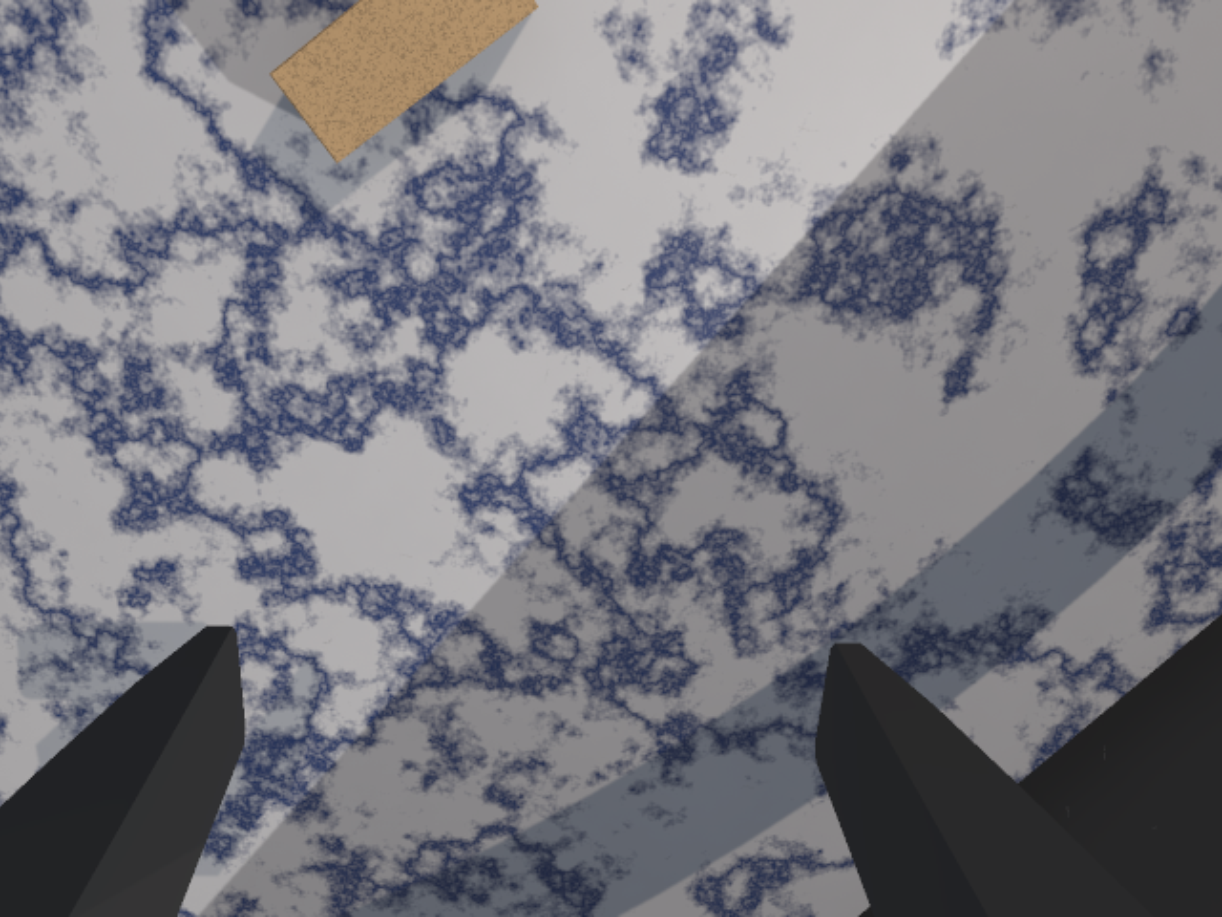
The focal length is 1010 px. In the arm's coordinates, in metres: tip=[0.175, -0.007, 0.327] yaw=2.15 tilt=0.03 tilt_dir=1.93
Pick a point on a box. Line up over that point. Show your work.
Box: pixel (386, 62)
Spot straight below the gripper: (506, 213)
Error right in the image ≈ -0.043 m
Error up in the image ≈ 0.062 m
Image right, in the arm's axes = (cos(yaw), sin(yaw)) = (cos(2.15), sin(2.15)) = (-0.547, 0.837)
Image up, in the arm's axes = (-sin(yaw), cos(yaw)) = (-0.837, -0.547)
Move = error right × image right + error up × image up = -0.043 × (-0.547, 0.837) + 0.062 × (-0.837, -0.547) = (-0.028, -0.070) m
New position = tip + move = (0.175, -0.007) + (-0.028, -0.070) = (0.147, -0.077) m
Length of the move = √((-0.028)² + (-0.070)²) = 0.075 m
Lined up to begin with (within 0.02 m)? 0.075 ≥ 0.02, so no
